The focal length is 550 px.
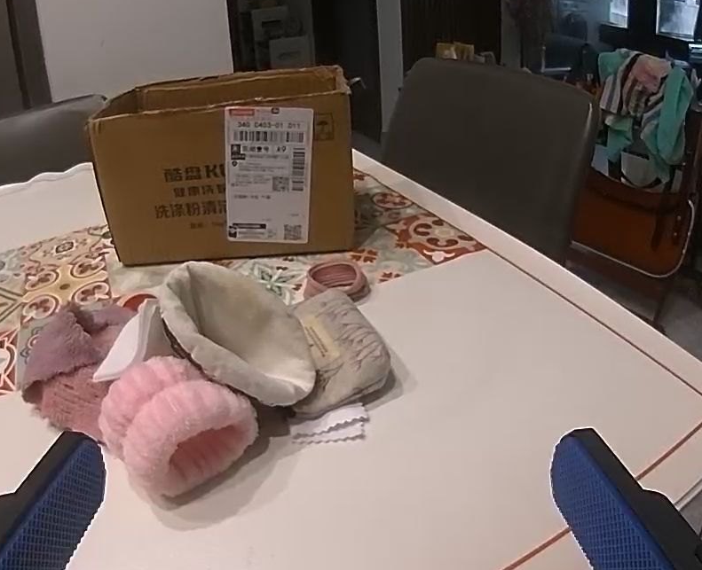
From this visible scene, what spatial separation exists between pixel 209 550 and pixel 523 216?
1.589 feet

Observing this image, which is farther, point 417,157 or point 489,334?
point 417,157

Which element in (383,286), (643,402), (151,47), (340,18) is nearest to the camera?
(643,402)

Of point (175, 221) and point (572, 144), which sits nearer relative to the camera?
point (175, 221)

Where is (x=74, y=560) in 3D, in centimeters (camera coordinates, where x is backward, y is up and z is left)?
(-23.8, -14.8, 14.5)

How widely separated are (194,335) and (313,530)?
12.0cm

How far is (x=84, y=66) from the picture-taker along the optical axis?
1426 mm

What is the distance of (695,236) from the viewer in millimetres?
1558

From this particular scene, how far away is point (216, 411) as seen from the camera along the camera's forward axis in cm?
27.1

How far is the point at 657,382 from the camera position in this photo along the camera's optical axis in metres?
0.338

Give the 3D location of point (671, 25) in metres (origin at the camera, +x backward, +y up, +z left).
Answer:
(-3.196, 1.887, -2.383)

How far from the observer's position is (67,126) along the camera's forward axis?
83.0 centimetres

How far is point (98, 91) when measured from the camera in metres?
1.483

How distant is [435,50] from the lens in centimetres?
271.9

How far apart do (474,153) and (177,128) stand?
38.3 centimetres

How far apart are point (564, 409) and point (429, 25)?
2785 mm

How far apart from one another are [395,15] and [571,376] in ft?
9.013

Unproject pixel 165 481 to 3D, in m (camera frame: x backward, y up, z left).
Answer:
(-0.262, -0.103, 0.096)

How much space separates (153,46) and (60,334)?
57.46 inches

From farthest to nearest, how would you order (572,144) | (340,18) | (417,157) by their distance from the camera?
(340,18)
(417,157)
(572,144)

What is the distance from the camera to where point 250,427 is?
0.961 ft

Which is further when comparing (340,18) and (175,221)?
(340,18)

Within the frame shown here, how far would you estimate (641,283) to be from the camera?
1.506 metres
